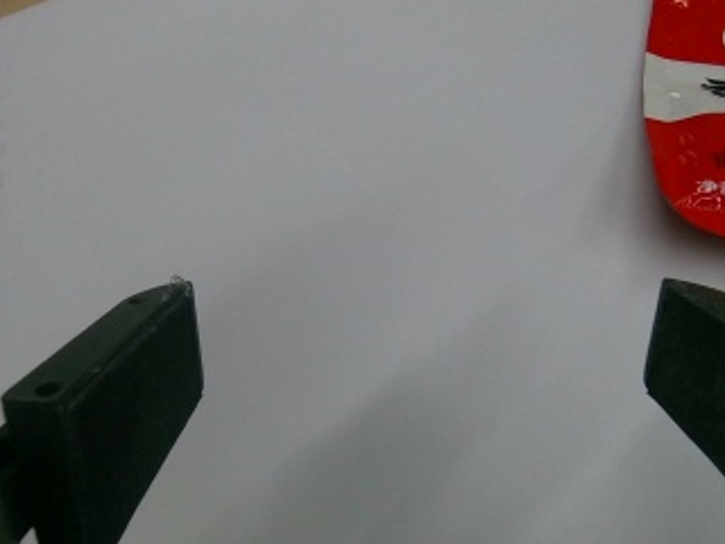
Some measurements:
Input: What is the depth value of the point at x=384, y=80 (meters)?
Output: It's roughly 0.240 m from the lens.
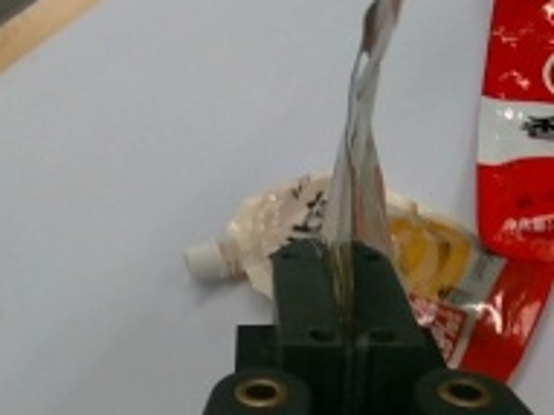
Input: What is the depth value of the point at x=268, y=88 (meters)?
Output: It's roughly 0.415 m from the lens.
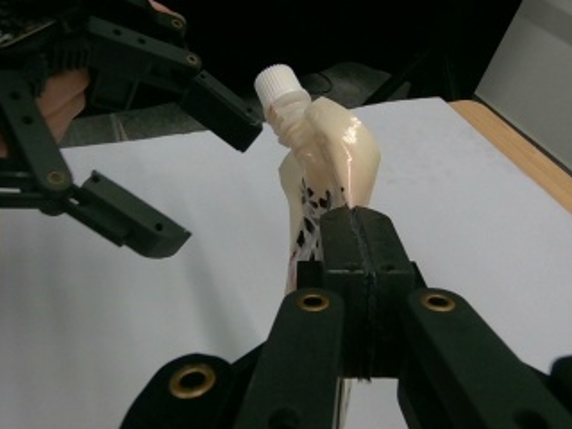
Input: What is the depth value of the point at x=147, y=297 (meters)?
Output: It's roughly 0.285 m from the lens.
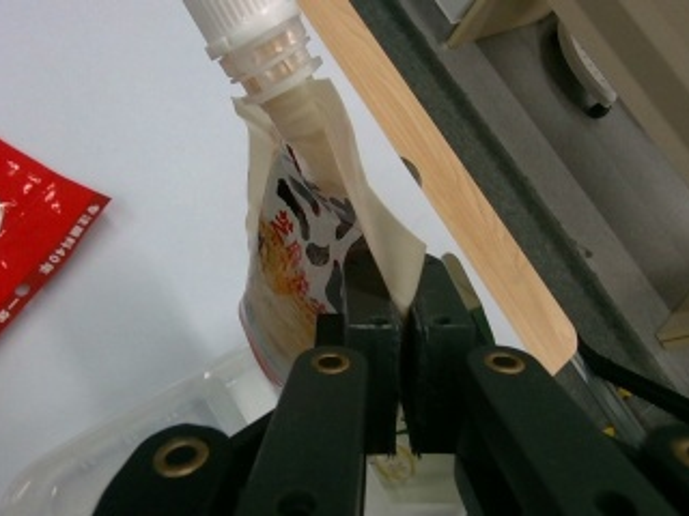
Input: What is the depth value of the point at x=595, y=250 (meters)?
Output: It's roughly 1.447 m from the lens.
